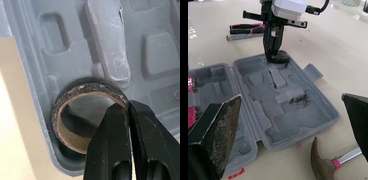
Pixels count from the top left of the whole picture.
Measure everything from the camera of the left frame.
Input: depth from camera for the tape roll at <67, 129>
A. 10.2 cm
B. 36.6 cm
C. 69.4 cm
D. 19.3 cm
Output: A
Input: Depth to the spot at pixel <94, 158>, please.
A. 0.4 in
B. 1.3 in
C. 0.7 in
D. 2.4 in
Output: D
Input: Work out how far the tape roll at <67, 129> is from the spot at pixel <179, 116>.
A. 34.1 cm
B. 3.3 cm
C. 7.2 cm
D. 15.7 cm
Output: C
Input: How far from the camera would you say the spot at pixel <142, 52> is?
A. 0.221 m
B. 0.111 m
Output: B
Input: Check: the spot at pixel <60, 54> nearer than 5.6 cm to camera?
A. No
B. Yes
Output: A
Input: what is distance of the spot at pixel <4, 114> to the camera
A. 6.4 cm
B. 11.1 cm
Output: B
